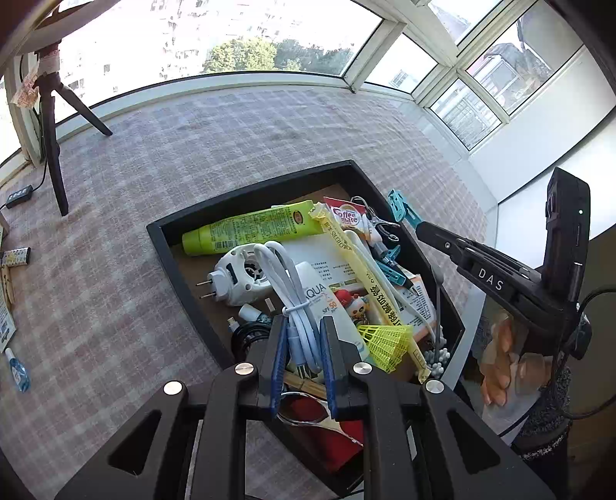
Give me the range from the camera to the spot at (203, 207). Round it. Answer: 22 centimeters
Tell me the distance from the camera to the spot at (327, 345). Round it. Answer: 10 centimeters
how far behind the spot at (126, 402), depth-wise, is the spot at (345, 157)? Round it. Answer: 28 centimeters
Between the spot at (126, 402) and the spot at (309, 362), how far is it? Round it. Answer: 21 centimeters
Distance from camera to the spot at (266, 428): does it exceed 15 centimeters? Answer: Yes
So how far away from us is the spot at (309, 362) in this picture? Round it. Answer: 11 centimeters
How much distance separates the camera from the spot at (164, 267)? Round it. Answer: 18 centimeters
